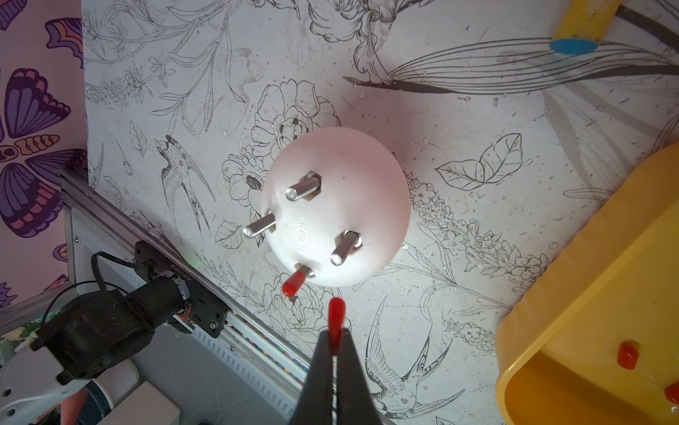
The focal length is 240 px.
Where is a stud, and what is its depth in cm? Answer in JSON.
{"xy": [303, 187], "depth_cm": 13.5}
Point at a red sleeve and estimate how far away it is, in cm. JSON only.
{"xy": [294, 284], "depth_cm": 14.5}
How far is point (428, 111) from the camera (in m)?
0.210
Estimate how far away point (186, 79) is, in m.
0.293
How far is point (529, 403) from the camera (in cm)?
22.0
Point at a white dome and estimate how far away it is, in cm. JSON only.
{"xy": [336, 205], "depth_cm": 14.0}
